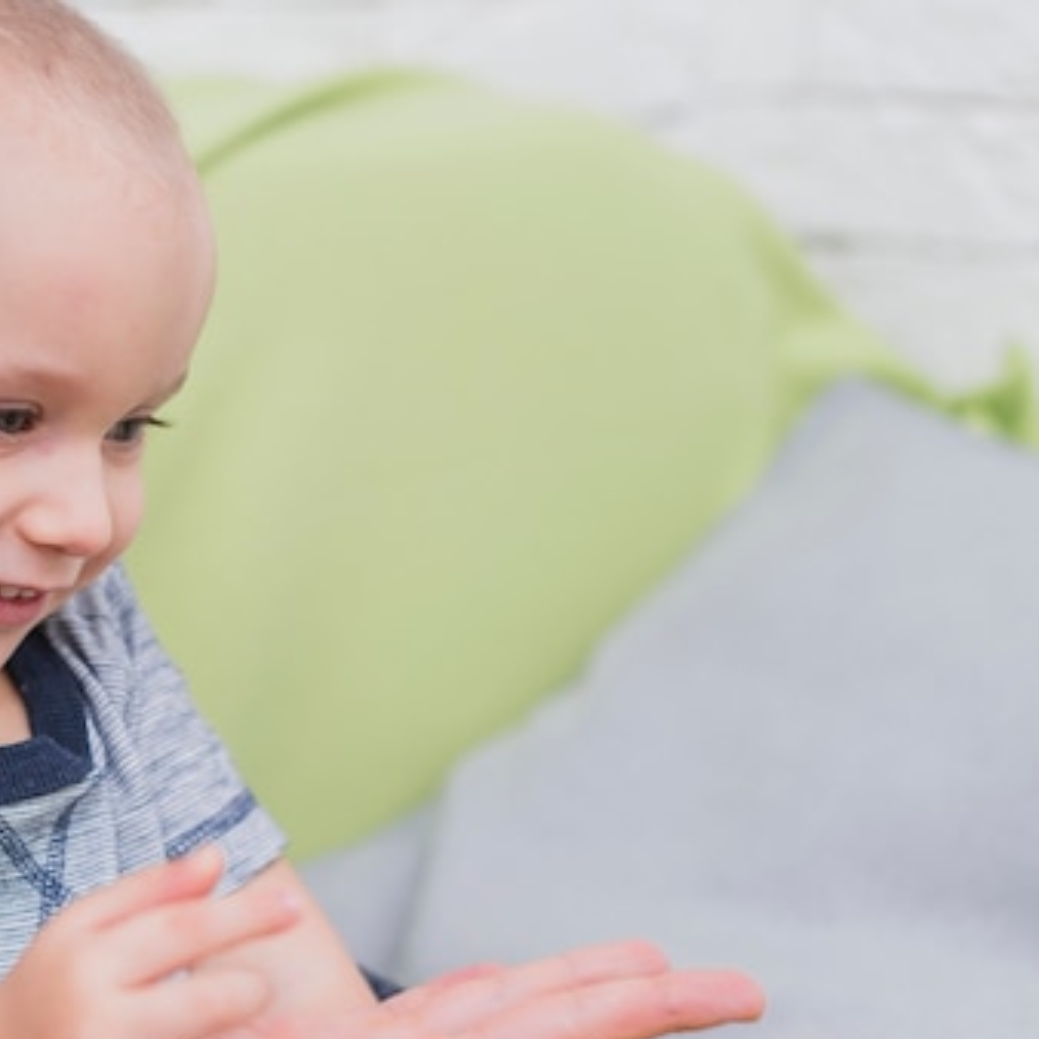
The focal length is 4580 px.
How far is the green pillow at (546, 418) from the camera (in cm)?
164.2
